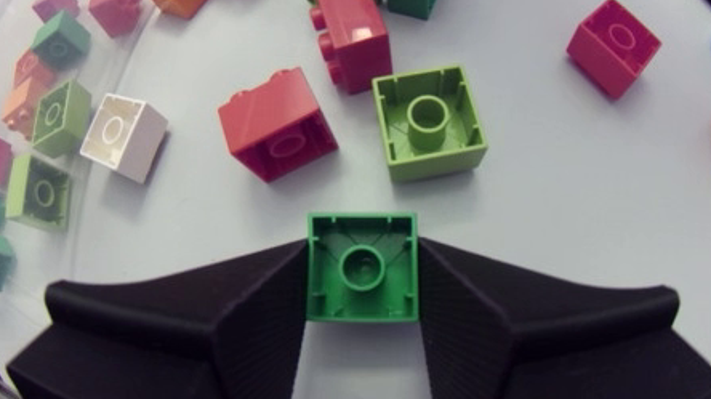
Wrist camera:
For a 2 centimetres opening, is the red brick at x=277, y=124 narrow enough? no
How far from the small green brick at x=362, y=271 is the smooth white table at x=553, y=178? Use cm. Tell me briefly. Roughly 7.8 centimetres in a straight line.
Which one is deeper in the image, the smooth white table or the small green brick at x=362, y=271? Tell me briefly. The farther one is the smooth white table.
